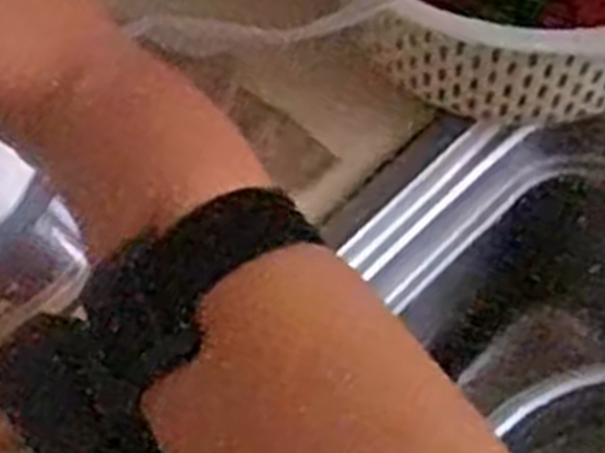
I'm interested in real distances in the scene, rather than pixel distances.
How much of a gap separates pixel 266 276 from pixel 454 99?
0.334 meters

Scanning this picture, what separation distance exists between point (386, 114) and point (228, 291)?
0.360 m

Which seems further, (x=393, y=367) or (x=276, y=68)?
(x=276, y=68)

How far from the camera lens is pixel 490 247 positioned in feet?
2.533

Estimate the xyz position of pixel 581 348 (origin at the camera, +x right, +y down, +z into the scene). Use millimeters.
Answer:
(179, 78, 784)

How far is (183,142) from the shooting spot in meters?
0.313

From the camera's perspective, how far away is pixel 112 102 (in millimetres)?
321

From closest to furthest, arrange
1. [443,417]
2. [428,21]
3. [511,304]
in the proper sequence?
1. [443,417]
2. [428,21]
3. [511,304]

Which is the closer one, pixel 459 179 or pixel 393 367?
pixel 393 367

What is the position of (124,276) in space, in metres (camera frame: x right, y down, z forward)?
(-0.047, 0.013, 0.311)

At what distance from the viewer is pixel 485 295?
784mm

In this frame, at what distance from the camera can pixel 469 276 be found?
2.555 feet

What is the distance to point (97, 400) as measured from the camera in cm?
31.6

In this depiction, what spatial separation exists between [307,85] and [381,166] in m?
0.061

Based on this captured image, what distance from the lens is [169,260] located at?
30.5cm

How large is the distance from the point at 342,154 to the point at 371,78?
0.045 metres

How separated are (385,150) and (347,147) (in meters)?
0.020

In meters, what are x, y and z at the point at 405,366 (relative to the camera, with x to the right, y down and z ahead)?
(0.025, 0.034, 0.296)

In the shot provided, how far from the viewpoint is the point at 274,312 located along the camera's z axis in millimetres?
300

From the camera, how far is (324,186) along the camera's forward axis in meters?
0.634

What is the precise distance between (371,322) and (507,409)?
42.4cm

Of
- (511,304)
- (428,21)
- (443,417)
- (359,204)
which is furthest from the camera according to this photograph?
(511,304)

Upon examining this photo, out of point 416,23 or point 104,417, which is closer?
point 104,417
